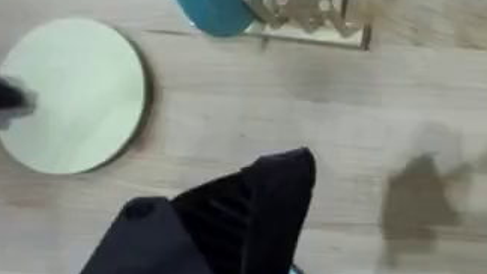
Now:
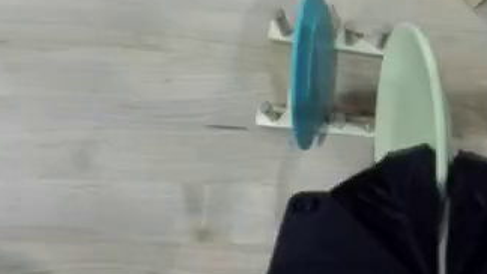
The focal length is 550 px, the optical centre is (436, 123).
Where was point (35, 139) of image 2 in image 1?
out of view
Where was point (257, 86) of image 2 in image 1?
out of view
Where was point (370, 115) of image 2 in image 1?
[318, 19]
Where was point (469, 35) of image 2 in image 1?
out of view
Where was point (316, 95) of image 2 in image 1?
out of view
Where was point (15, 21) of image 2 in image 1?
out of view
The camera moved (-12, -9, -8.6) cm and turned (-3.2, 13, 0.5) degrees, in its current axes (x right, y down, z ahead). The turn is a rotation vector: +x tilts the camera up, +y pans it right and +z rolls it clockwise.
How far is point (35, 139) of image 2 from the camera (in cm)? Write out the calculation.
Match in image 1: out of view, so can't triangulate
Depth: about 41.0 cm
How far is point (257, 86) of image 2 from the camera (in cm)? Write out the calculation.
Match in image 1: out of view, so can't triangulate
Depth: about 44.2 cm
